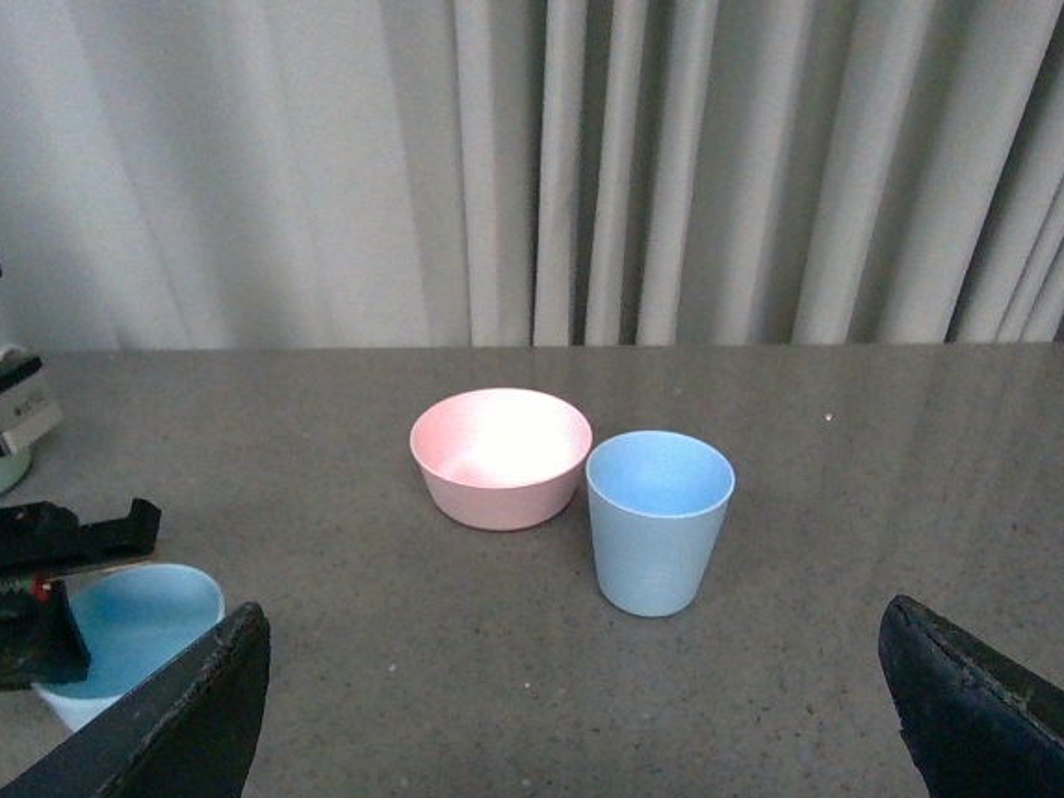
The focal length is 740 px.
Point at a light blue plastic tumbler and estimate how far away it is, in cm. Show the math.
Pixel: (661, 487)
Endpoints: (661, 431), (661, 615)
Apparent size = 615 − 431 = 184 px
Physical size ≈ 10.3 cm
Distance from the camera = focal length × physical size ÷ apparent size = 740 × 10.3 ÷ 184 = 41.4 cm
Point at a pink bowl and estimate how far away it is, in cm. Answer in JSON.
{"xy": [500, 453], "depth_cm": 54.1}
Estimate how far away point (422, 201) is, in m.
0.634
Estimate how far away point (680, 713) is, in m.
0.362
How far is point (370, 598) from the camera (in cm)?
43.0
